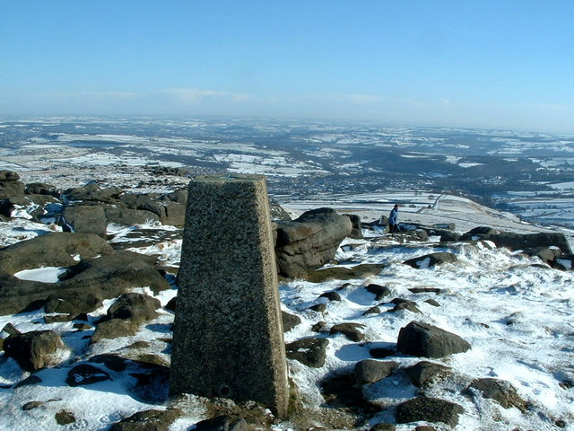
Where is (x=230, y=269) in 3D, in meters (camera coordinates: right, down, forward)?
(-0.69, 0.66, 5.50)

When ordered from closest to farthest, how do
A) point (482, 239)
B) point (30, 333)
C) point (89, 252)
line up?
1. point (30, 333)
2. point (89, 252)
3. point (482, 239)

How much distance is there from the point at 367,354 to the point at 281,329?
7.30 feet

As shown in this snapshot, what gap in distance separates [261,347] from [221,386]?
73 centimetres

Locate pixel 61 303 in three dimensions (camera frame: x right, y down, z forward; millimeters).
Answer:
(-4375, 1696, 8812)

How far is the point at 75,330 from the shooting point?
7.93m

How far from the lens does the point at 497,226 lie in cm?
4697

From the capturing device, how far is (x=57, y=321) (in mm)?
8312

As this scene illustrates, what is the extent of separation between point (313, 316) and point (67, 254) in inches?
258

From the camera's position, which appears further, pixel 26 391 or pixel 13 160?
pixel 13 160

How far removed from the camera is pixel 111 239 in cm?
1513

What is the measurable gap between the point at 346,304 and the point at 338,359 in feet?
9.83

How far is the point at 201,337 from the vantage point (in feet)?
18.6

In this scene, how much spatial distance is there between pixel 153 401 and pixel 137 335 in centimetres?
229

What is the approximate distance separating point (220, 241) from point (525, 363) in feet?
17.9

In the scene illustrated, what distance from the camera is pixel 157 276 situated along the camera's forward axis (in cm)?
1030

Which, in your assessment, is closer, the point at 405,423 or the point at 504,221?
the point at 405,423

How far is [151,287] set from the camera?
10.0 metres

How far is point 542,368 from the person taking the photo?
7.19 meters

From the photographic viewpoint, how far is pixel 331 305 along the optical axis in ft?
32.7

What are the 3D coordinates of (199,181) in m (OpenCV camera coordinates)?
(-1.06, -0.41, 5.48)

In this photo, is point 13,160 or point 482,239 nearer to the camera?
point 482,239

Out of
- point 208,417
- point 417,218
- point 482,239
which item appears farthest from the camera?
point 417,218
